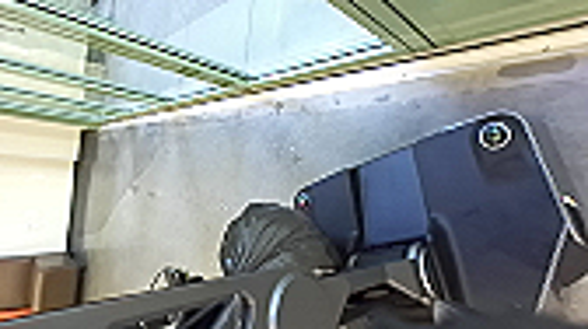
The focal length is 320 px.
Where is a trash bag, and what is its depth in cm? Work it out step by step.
Position in the image: (274, 239)
Opposite edges: (224, 240), (322, 236)
Size in the image = √((322 − 224)² + (240 − 236)²) = 98 px
True size ≈ 23.2 cm
Distance from the camera = focal length × true size ÷ size in the image = 320 × 23.2 ÷ 98 = 75.8 cm
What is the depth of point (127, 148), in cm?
288.6
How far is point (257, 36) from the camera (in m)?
1.670
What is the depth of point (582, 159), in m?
0.731
